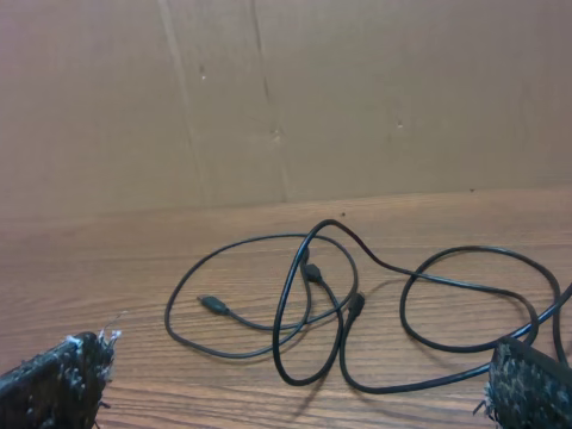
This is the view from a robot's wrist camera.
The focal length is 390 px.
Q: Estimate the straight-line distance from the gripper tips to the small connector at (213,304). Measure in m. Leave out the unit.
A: 0.345
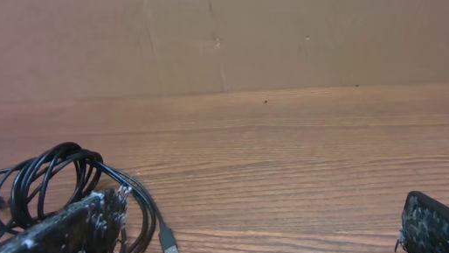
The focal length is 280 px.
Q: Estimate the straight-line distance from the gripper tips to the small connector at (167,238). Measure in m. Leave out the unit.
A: 0.257
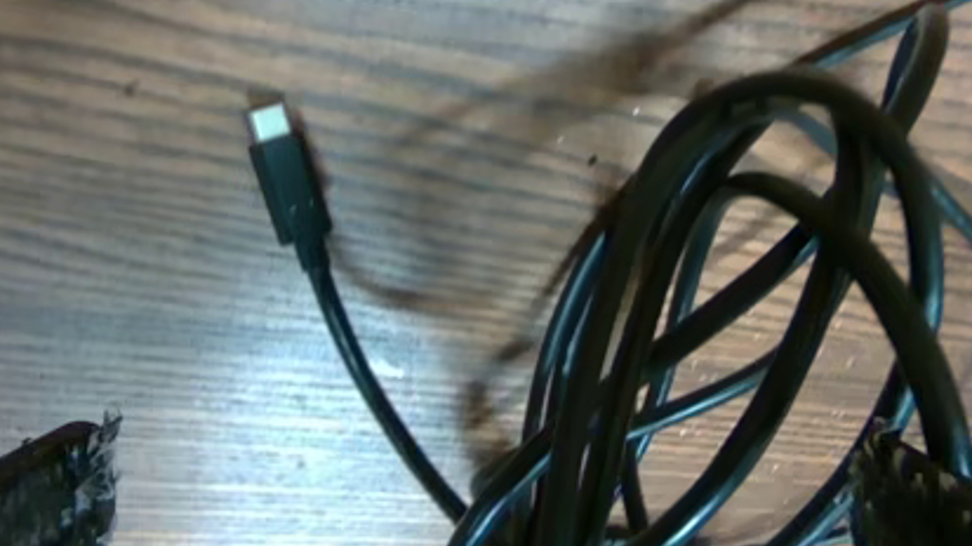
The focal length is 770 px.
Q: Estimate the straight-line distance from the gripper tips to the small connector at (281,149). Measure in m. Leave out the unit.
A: 0.094
